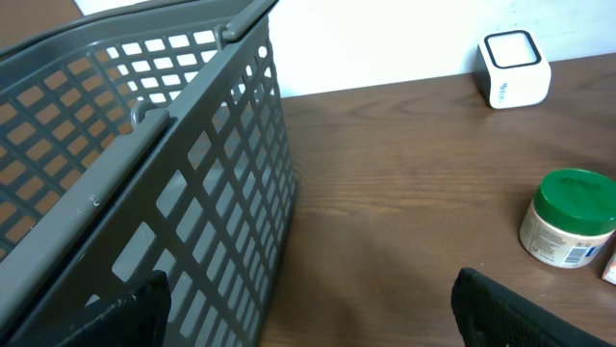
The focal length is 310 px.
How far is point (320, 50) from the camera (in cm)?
61.8
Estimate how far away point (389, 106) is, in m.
0.59
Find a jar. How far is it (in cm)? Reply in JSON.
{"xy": [568, 227], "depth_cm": 28.5}
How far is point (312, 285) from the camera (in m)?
0.36
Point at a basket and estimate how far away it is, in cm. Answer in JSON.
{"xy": [164, 198], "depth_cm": 15.7}
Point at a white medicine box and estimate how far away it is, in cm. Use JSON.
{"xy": [512, 71], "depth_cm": 48.1}
